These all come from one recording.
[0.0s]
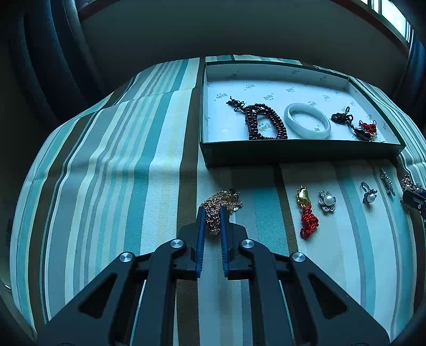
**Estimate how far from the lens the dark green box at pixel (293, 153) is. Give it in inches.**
5.6 inches

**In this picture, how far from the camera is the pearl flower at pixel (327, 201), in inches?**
4.9 inches

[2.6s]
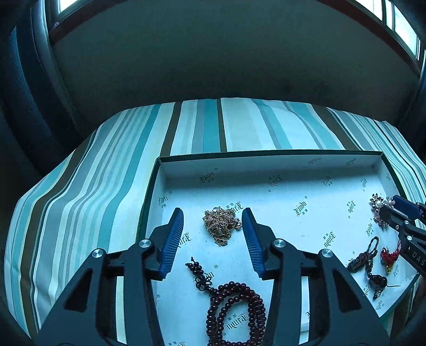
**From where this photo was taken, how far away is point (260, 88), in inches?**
20.6 inches

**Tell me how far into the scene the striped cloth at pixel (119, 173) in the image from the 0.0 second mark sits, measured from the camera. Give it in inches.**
6.4 inches

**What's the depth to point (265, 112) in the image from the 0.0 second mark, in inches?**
7.6 inches

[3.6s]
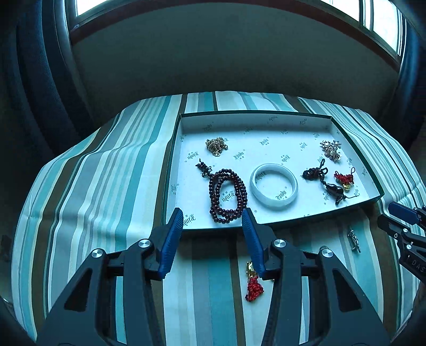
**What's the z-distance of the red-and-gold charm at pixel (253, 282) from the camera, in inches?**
5.3 inches

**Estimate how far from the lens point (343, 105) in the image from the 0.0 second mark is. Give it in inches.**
8.6 inches

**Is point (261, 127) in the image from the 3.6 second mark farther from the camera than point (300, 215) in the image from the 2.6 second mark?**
Yes

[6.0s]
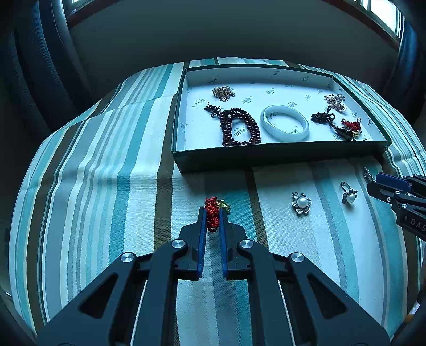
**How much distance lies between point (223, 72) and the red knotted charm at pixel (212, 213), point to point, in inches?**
10.4 inches

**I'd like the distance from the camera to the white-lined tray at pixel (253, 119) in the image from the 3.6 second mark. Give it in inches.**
11.6 inches

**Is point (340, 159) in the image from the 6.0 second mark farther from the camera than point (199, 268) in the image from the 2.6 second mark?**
Yes

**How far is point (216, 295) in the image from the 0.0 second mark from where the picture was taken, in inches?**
3.8 inches

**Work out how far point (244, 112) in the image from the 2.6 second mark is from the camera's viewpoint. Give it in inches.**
10.9 inches

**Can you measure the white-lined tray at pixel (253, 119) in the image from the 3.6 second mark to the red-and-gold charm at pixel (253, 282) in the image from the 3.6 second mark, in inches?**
10.5 inches

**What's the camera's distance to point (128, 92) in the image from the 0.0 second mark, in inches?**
13.3 inches

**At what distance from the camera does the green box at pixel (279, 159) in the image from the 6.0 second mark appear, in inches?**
6.2 inches

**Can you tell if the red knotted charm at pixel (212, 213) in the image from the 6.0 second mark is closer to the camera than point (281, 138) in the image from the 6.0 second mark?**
Yes

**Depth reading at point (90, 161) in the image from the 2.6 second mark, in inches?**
9.7 inches

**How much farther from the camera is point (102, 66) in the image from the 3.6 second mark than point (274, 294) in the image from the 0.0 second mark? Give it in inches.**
17.5 inches

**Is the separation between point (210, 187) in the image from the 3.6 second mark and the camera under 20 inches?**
Yes

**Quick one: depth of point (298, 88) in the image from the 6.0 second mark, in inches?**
10.4 inches

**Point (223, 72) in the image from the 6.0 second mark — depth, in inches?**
10.4 inches

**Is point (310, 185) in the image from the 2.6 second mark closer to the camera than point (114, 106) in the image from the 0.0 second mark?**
Yes

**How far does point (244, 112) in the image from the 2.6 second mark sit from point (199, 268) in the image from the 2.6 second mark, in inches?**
10.0 inches

